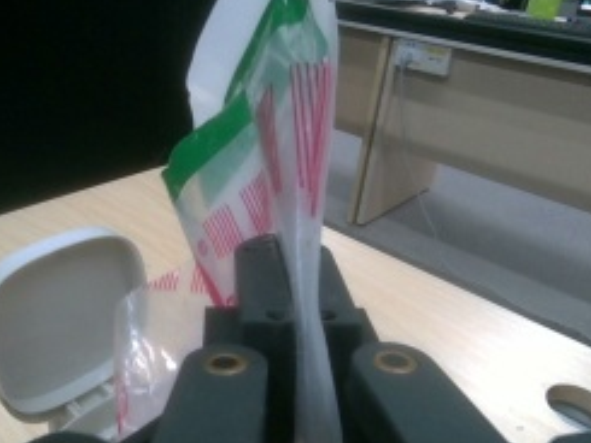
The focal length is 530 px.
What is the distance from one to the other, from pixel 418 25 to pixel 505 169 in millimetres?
518

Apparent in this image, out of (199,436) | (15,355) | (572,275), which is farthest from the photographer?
(572,275)

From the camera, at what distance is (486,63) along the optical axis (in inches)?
60.15

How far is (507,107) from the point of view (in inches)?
61.06

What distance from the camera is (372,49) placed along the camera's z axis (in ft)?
5.56

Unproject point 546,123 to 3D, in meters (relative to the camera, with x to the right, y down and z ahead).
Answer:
(0.666, -0.261, 1.514)

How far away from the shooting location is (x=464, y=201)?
2.32 metres

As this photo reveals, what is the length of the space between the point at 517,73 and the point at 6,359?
154.8cm

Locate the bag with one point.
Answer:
(273, 109)

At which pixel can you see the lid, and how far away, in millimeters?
[56, 319], 206 millimeters

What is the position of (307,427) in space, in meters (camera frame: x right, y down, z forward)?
(0.002, 0.030, 0.076)

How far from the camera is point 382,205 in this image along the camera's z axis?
2046mm

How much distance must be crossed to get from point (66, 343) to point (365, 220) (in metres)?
1.82

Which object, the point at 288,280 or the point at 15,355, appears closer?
the point at 288,280

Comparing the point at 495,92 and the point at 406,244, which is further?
the point at 406,244

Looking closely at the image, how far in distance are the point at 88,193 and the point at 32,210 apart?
71mm

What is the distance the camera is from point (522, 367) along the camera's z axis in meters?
0.45

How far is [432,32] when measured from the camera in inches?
53.31

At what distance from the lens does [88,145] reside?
93.7cm
